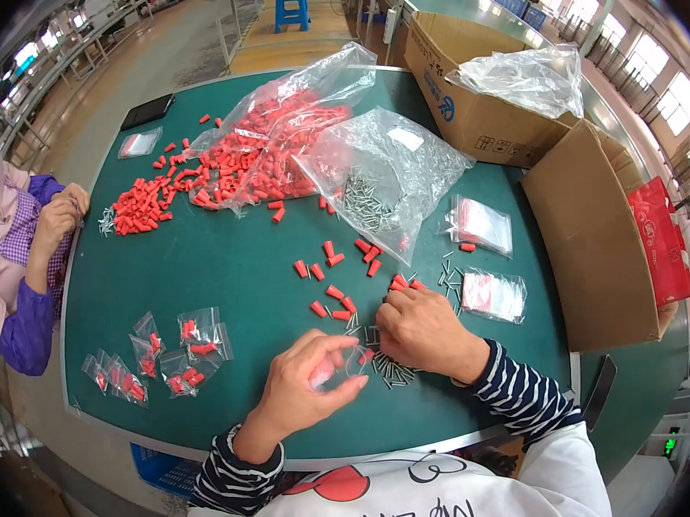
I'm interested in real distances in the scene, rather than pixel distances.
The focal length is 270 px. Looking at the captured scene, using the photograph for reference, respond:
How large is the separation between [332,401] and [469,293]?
0.782ft

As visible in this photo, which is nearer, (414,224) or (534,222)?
(414,224)

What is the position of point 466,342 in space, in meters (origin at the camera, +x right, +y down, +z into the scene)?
(0.129, 0.089, 0.249)

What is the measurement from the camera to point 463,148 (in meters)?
0.410

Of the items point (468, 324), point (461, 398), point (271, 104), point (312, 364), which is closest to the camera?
point (312, 364)

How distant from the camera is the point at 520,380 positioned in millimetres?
229

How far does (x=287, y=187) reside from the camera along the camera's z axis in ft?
1.233

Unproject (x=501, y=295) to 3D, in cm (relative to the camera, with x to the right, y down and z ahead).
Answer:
(23.5, 5.5, 34.6)

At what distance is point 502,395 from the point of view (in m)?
0.225

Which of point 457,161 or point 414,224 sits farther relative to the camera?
point 457,161

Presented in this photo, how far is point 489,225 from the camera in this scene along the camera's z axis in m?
0.376

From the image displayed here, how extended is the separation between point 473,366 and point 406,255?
6.28 inches

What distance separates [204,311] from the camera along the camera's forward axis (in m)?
0.325

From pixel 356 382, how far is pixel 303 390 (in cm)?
5.6

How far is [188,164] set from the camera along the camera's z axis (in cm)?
40.7

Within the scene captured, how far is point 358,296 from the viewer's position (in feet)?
1.140

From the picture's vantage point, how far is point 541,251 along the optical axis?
39.0 cm

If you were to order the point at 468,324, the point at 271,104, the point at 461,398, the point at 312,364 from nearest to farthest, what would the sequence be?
1. the point at 312,364
2. the point at 461,398
3. the point at 468,324
4. the point at 271,104

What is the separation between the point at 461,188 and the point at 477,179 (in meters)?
0.047

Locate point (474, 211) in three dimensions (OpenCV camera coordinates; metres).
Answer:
(0.203, -0.075, 0.377)

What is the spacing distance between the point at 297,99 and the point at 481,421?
606 millimetres

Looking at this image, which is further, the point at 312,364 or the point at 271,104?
the point at 271,104

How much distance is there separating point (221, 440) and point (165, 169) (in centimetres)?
46.7
